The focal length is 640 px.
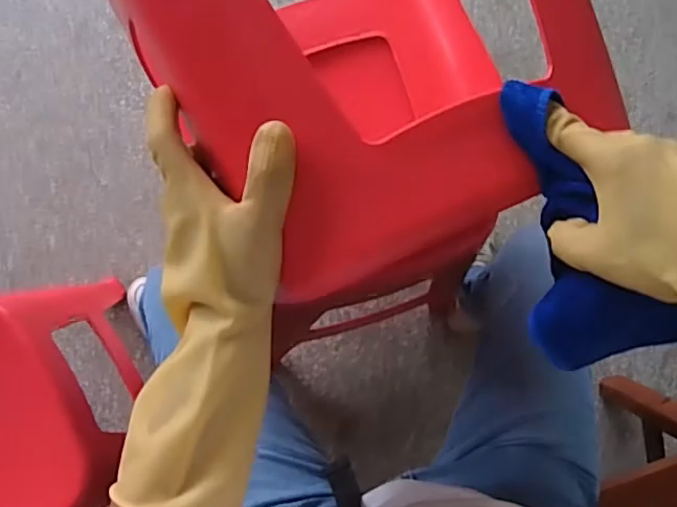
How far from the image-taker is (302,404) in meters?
1.136

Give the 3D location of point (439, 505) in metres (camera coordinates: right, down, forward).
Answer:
(0.081, 0.202, 0.482)

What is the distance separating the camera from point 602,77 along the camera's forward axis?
1.345 ft

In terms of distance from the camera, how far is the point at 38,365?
0.650m

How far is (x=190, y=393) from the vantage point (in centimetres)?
35.9

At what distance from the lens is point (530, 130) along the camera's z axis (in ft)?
1.182

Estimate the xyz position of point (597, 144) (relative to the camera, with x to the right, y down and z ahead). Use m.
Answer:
(0.142, -0.060, 0.329)

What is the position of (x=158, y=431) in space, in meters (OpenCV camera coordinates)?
(-0.105, 0.104, 0.355)

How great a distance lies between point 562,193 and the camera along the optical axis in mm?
361

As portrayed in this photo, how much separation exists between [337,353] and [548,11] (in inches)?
33.33

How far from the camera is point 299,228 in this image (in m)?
0.368

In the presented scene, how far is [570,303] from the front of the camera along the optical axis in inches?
14.18

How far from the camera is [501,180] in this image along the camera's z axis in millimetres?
380
